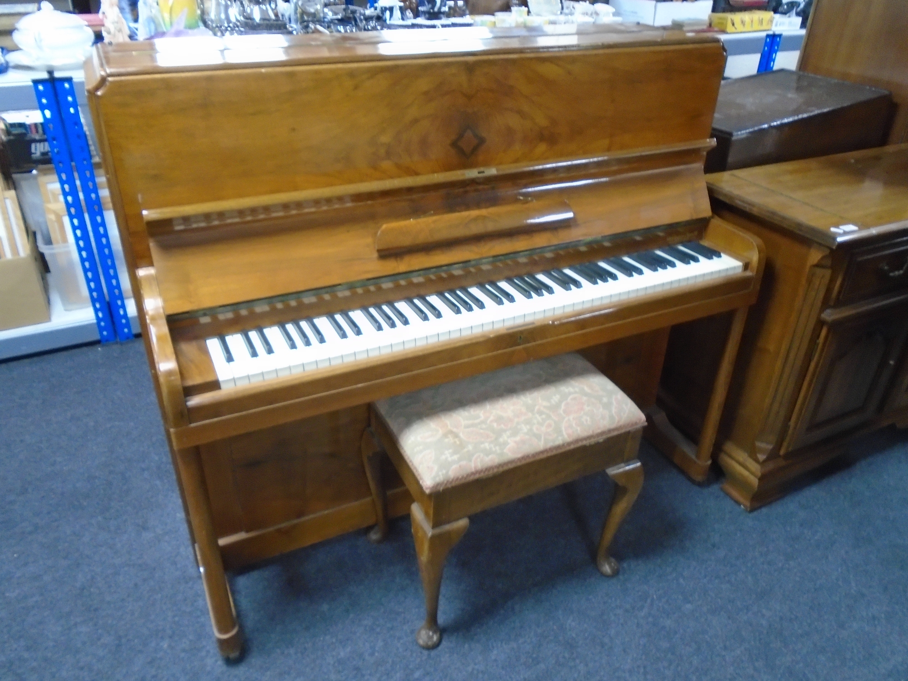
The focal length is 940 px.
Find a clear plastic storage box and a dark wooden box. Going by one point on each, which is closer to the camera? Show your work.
Clear plastic storage box: at (72, 268), depth ~ 287.3 cm
Dark wooden box: at (795, 119), depth ~ 230.8 cm
Depths: 230.8 < 287.3
Answer: dark wooden box
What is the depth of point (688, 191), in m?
2.093
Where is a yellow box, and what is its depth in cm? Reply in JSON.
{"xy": [742, 21], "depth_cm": 334.5}
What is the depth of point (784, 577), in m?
2.143
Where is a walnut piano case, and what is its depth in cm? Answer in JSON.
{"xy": [390, 230], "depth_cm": 180.7}
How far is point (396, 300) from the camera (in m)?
1.839
